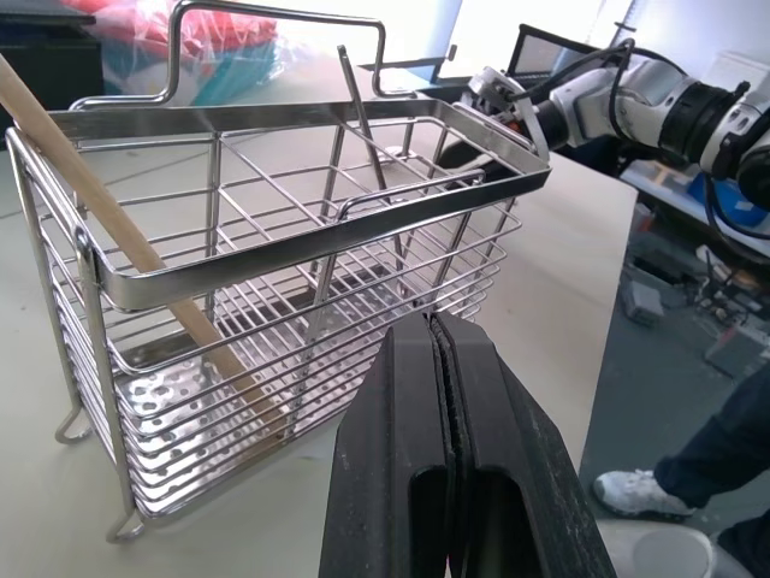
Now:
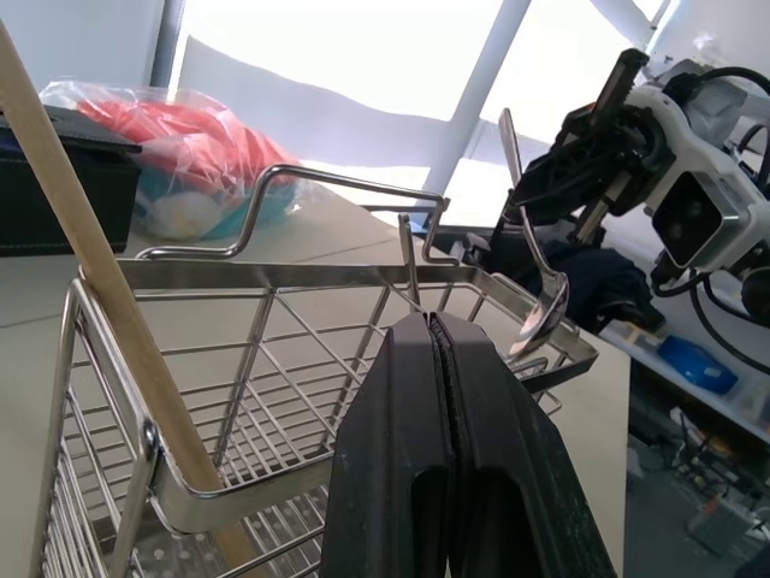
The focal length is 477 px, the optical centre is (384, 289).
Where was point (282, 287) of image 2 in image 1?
[226, 130]
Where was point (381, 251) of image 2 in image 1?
hidden
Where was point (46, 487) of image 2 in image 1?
[53, 321]
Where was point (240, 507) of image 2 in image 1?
[176, 296]
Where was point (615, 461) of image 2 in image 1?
[605, 286]
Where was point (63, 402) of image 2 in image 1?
[39, 245]
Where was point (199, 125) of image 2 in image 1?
out of view
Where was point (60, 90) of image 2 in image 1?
out of view
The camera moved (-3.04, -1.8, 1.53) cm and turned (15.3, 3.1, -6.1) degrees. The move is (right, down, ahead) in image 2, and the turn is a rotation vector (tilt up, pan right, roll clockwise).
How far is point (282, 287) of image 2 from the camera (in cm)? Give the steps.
In image 1: (226, 130)
Lens distortion: small
With the camera's turn undone = (226, 130) rotated by (-15.3, -3.1, 6.1) degrees = (217, 245)
Parallax in x = 217 − 282 = -65 px
Pixels from centre = 217 − 384 = -167 px
Depth = (focal length × move right − pixels from centre × move ahead) / parallax = (477 × (-3.04) − (-167) × 1.53) / (-65) = (-1450.08 − (-255.51)) / (-65) = -1194.57 / (-65) = 18.4 cm
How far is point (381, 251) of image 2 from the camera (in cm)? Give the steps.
In image 1: hidden, so can't triangulate
Estimated depth ≈ 68.7 cm
